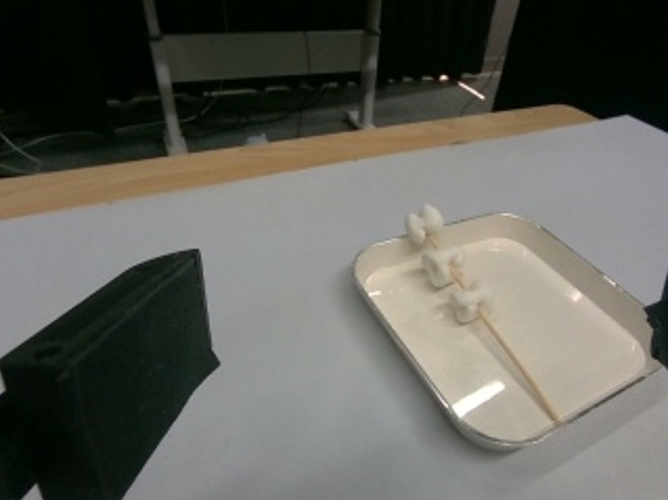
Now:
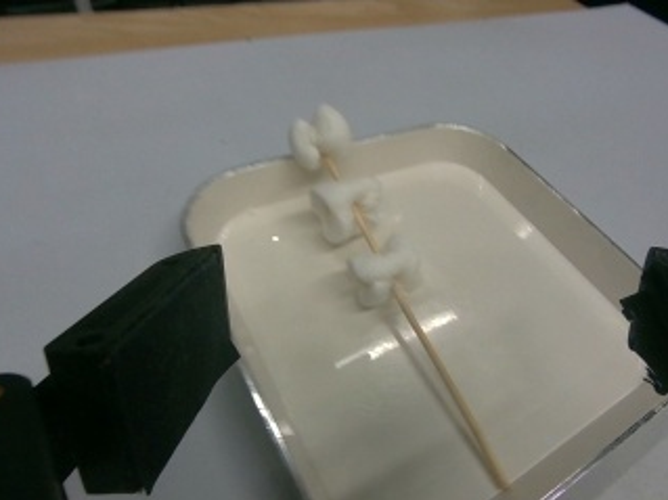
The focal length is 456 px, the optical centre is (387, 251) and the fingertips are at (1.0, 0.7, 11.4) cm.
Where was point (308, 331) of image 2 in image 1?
[430, 336]
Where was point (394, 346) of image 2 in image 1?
[481, 344]
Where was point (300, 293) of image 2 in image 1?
[422, 317]
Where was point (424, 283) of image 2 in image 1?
[496, 309]
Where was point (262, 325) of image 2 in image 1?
[407, 334]
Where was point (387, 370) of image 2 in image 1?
[479, 357]
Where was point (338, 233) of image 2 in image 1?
[441, 280]
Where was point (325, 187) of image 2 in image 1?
[432, 252]
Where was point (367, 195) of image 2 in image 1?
[457, 257]
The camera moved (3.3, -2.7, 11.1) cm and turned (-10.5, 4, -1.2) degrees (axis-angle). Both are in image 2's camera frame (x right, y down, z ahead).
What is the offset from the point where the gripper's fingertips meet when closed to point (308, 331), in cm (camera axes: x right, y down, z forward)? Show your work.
Match in image 1: (430, 336)
Lens distortion: small
With the camera's turn undone = (430, 336) rotated by (10.5, -4, 1.2) degrees = (397, 252)
Parallax in x = 397 − 308 = 89 px
Pixels from centre = 397 − 387 = 10 px
Depth = (focal length × move right − pixels from centre × move ahead) / parallax = (456 × 3.3 − 10 × 11.1) / 89 = (1504.8 − 111) / 89 = 1393.8 / 89 = 15.7 cm
Right of the camera = (x − centre x) × depth / focal length = (308 − 387) × 15.7 / 456 = -2.7 cm
Down from the camera = (y − centre y) × depth / focal length = (331 − 251) × 15.7 / 456 = 2.8 cm
Offset = (right, down, depth) − fingertips = (-2.7, 2.8, 15.7) − (1.0, 0.7, 11.4) = (-3.7, 2.1, 4.3) cm
Would closing now pinch that exact spot? no
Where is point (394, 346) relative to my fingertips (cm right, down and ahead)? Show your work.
Match in image 1: (481, 344)
Lens distortion: small
With the camera's turn undone = (481, 344) rotated by (10.5, -4, 1.2) degrees = (446, 260)
Parallax in y = 260 − 346 = -86 px
Pixels from centre = 260 − 251 = 9 px
Depth = (focal length × move down − pixels from centre × move ahead) / parallax = (456 × (-2.7) − 9 × 11.1) / (-86) = (-1231.2 − 99.9) / (-86) = -1331.1 / (-86) = 15.5 cm
Right of the camera = (x − centre x) × depth / focal length = (394 − 387) × 15.5 / 456 = 0.2 cm
Down from the camera = (y − centre y) × depth / focal length = (346 − 251) × 15.5 / 456 = 3.2 cm
Offset = (right, down, depth) − fingertips = (0.2, 3.2, 15.5) − (1.0, 0.7, 11.4) = (-0.8, 2.5, 4.1) cm
Would closing now pinch that exact spot? no
